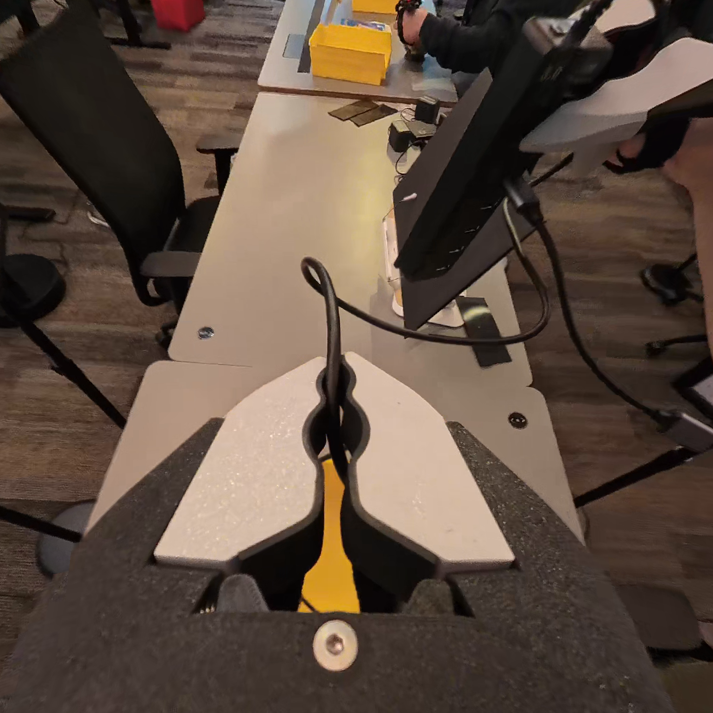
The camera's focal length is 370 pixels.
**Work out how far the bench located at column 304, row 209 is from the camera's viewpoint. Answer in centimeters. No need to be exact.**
Approx. 106 centimetres.

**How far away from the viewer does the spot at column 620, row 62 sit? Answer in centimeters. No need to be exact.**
Approx. 23 centimetres.

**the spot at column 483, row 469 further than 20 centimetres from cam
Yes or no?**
No.

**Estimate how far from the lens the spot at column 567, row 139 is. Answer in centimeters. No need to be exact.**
Approx. 21 centimetres.

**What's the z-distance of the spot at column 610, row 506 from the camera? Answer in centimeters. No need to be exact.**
Approx. 135 centimetres.

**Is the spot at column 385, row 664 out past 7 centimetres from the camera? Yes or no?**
No.

